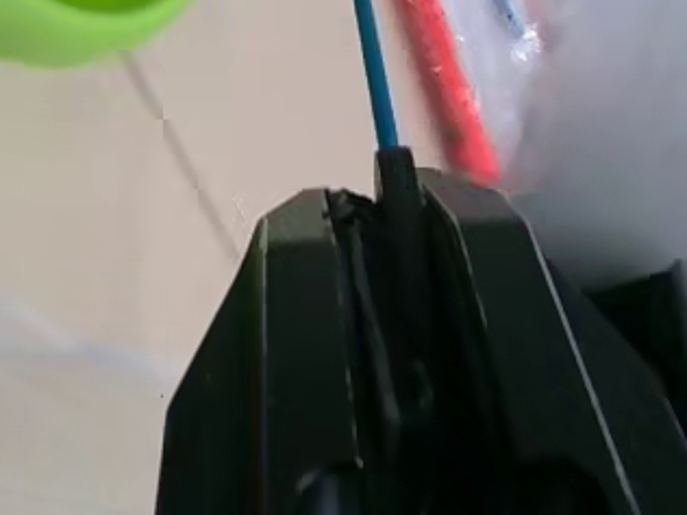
> distance from the surface at column 135, row 207 to the surface at column 90, row 174? Reply in plain English.
The 3D distance between the surface at column 135, row 207 and the surface at column 90, row 174 comes to 2.6 centimeters.
> Depth reading at the surface at column 442, row 31? Reply in plain English.
In camera coordinates, the surface at column 442, row 31 has a depth of 51.3 centimeters.
> Of the surface at column 135, row 207 and the surface at column 555, row 355, which lies nearer to the camera? Reply in plain English.
Weighing the surface at column 135, row 207 against the surface at column 555, row 355 for camera distance, the nearer is the surface at column 555, row 355.
